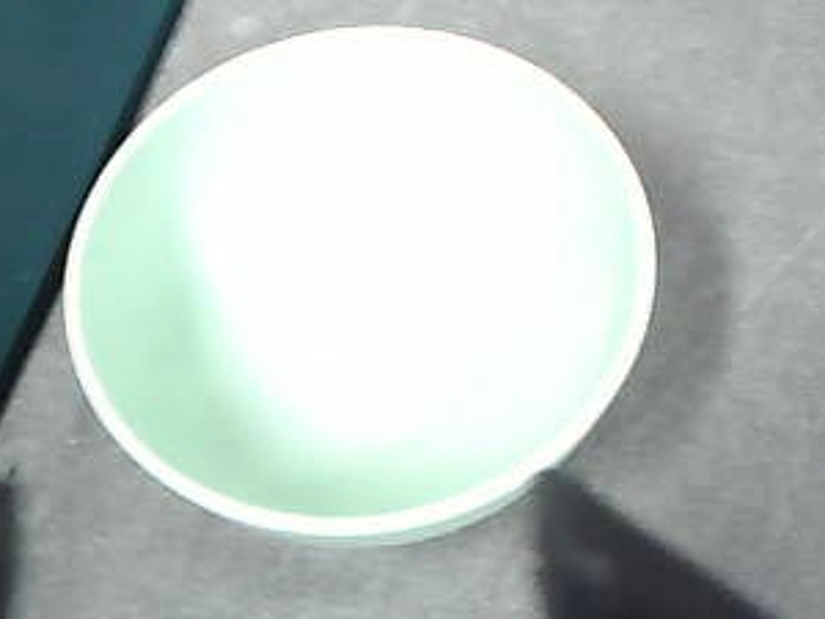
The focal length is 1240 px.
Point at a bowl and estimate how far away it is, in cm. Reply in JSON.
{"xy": [361, 276], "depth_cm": 34.9}
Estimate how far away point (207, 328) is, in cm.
34.4
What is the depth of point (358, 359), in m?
0.334
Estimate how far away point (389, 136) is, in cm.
34.7
